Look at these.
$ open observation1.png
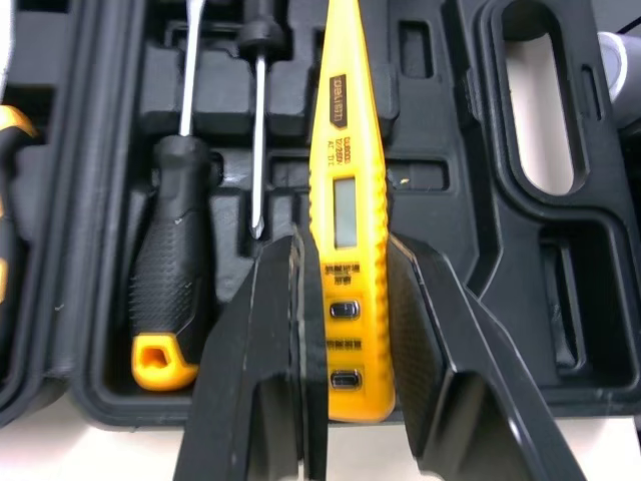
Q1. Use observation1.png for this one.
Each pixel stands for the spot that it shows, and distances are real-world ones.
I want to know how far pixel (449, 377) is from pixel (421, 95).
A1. Roughly 13.5 centimeters in a straight line.

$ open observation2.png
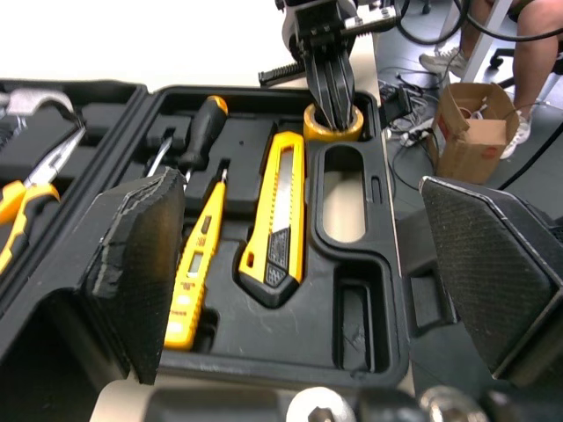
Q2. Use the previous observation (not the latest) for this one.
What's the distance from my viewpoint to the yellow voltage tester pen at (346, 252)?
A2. Maybe 8.8 centimeters.

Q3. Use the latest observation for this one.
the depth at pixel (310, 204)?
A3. It's 21.5 centimeters away.

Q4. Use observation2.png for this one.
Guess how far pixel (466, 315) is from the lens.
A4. That's 8.0 centimeters.

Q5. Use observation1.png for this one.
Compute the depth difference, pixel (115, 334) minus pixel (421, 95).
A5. Looks like -3.9 centimeters.

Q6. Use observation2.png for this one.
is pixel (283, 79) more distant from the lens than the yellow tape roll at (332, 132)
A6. yes

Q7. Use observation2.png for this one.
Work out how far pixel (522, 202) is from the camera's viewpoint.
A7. Close to 7.1 centimeters.

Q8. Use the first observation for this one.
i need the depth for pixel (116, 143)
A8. About 14.0 centimeters from the camera.

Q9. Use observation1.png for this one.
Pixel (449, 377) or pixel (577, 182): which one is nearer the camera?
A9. Pixel (449, 377) is the nearer one.

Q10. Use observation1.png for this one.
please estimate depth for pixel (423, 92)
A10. Somewhere near 16.4 centimeters.

